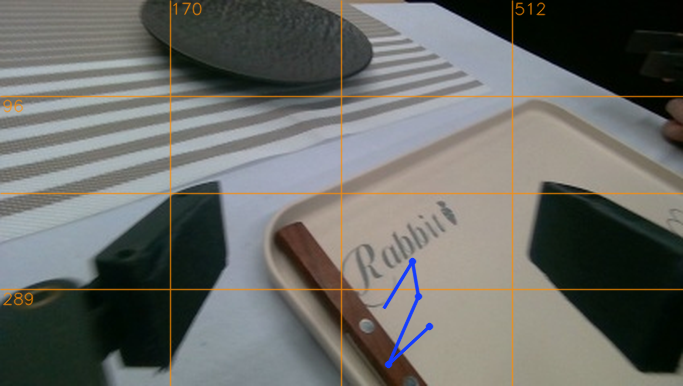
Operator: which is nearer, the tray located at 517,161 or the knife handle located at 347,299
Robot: The knife handle
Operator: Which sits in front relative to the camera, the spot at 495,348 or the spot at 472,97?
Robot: The spot at 495,348
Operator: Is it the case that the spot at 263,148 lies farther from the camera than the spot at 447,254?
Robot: Yes
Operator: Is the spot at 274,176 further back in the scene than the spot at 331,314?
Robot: Yes
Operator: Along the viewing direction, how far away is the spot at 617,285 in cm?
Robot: 7.4 cm
